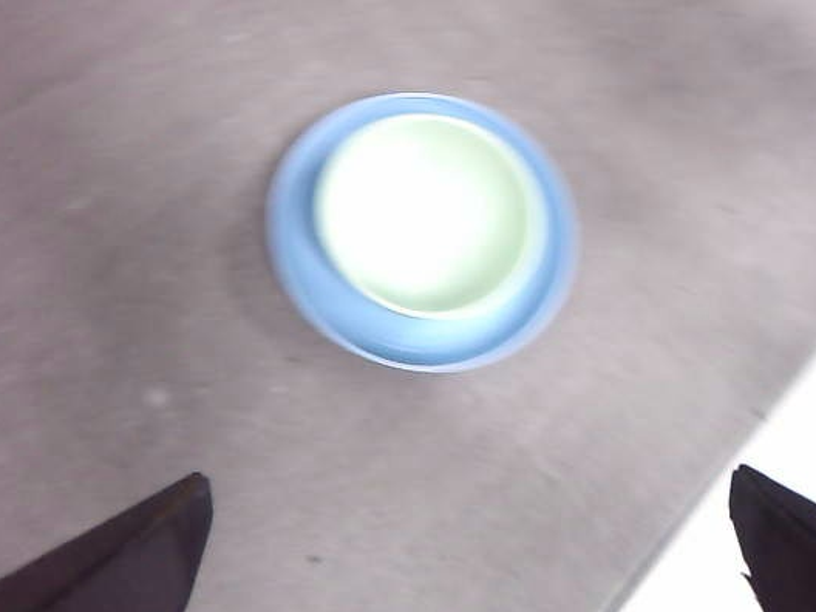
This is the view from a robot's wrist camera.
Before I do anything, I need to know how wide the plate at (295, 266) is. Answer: 20.7 centimeters.
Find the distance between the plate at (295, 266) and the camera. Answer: 45.4 centimeters.
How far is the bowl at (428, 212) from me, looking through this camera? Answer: 49.8 centimeters.
